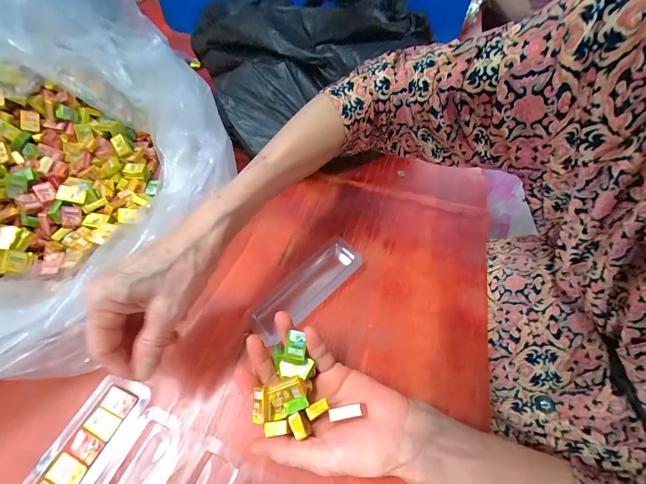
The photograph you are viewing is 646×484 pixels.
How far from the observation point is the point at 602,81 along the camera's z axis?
0.182 meters

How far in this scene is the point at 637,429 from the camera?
24.3 centimetres

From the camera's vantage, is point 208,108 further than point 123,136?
No

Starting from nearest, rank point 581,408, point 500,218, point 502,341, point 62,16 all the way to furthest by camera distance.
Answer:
point 581,408 → point 502,341 → point 62,16 → point 500,218

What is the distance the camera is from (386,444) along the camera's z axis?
0.659ft

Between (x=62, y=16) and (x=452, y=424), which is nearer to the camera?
(x=452, y=424)

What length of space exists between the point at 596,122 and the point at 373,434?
0.261m

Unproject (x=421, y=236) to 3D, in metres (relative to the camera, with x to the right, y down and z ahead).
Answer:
(0.123, -0.006, 0.365)

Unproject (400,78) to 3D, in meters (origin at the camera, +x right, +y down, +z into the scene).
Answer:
(0.069, -0.146, 0.261)

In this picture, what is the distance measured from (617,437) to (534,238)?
0.217m

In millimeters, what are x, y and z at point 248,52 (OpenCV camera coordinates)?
(-98, -248, 382)

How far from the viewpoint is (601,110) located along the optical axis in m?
0.191

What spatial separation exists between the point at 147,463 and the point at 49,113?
0.423 metres

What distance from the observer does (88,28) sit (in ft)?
1.226

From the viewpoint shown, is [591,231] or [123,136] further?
[123,136]

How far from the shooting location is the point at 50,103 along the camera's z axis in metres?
0.365

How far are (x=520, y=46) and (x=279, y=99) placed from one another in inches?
10.37

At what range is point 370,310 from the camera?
30.7 centimetres

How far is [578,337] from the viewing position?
26.9 cm

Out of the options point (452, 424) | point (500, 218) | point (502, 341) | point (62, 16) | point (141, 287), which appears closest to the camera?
point (141, 287)

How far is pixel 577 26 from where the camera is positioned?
0.591ft

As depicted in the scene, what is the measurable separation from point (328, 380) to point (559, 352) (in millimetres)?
217

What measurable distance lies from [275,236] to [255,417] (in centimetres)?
19.3
